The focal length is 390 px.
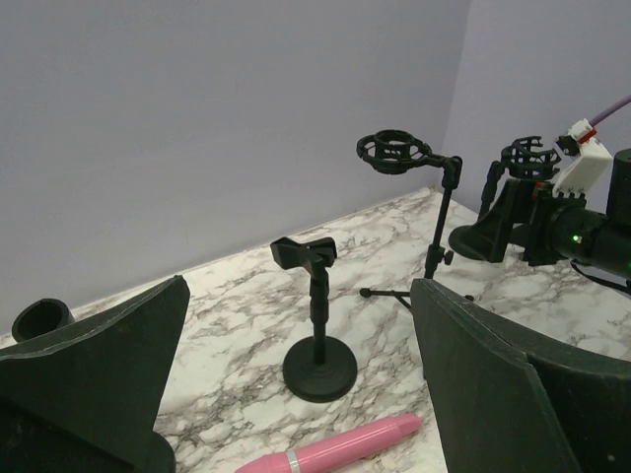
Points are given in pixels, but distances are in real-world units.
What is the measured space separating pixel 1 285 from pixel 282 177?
50.1 cm

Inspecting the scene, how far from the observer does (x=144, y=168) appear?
24.61 inches

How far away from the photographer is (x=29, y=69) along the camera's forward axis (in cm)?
48.8

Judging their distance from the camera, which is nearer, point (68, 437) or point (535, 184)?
point (68, 437)

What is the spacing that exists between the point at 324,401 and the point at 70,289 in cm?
47.7

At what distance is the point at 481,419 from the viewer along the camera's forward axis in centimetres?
9.0

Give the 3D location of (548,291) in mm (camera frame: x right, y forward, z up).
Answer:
(426, 708, -92)

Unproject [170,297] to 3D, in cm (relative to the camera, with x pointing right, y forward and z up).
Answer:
(-5.1, 13.3, -1.9)

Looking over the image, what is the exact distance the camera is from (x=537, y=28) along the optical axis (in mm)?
722

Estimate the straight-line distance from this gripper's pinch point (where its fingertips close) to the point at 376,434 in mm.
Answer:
386

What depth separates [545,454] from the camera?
0.068 m

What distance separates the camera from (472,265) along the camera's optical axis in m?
0.767

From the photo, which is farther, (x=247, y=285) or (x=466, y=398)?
(x=247, y=285)

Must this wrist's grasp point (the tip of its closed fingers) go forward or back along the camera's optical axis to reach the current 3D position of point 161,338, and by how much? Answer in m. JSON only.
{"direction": "back", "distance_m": 0.025}

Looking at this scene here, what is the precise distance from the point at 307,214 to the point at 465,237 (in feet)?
1.374

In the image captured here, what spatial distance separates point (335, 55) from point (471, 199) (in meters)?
0.496

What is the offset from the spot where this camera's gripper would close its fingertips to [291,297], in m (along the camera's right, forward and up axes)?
(-0.042, 0.548, -0.082)

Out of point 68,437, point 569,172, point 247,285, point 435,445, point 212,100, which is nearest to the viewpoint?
point 68,437

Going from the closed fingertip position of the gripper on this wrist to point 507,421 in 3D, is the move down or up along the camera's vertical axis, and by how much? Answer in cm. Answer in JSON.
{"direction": "down", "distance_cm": 1.8}

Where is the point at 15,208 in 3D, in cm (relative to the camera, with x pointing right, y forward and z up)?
(-44.2, 55.7, 4.8)

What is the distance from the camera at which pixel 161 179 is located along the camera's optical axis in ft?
2.133

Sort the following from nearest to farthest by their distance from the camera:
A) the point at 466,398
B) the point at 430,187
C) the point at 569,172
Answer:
the point at 466,398 → the point at 569,172 → the point at 430,187

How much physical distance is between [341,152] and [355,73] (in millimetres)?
159

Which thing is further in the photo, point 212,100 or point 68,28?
point 212,100

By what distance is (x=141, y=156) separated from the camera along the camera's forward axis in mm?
614

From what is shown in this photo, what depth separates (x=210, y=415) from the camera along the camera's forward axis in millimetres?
514

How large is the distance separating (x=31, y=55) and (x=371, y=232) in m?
0.650
